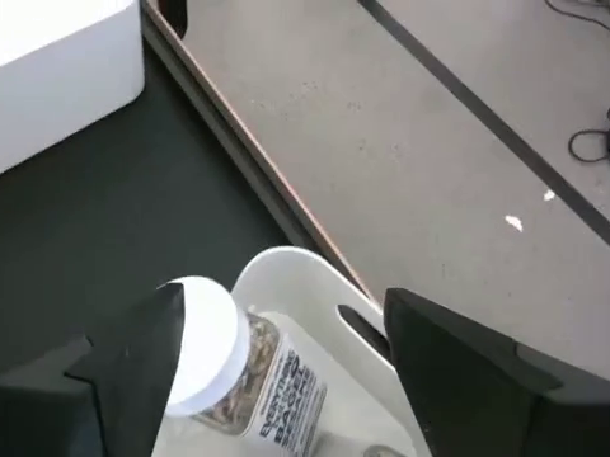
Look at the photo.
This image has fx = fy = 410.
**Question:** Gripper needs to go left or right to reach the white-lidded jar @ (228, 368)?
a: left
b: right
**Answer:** a: left

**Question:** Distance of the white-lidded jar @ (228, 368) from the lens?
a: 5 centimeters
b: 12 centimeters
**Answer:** b: 12 centimeters

